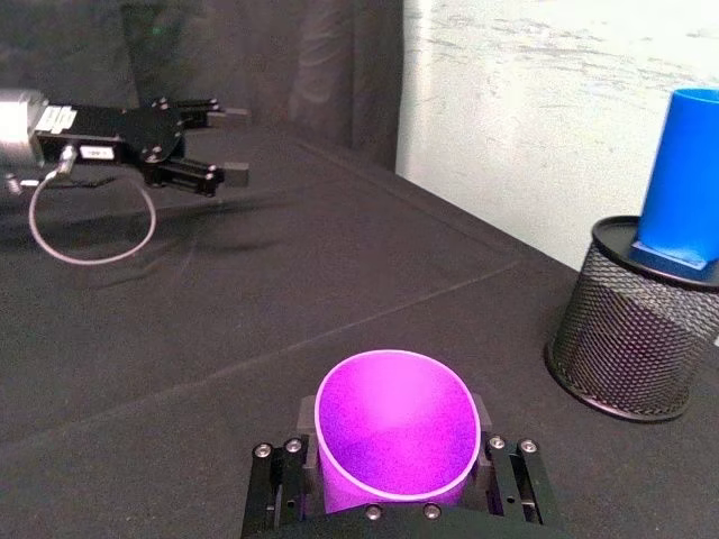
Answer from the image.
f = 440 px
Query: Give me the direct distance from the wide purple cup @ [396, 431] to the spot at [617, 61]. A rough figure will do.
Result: Approximately 637 millimeters
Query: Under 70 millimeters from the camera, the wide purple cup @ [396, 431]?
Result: No
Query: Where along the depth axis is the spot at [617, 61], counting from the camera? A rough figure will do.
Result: Approximately 590 millimeters
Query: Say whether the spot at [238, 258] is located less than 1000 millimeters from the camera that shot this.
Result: Yes
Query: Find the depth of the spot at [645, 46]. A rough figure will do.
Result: Approximately 556 millimeters
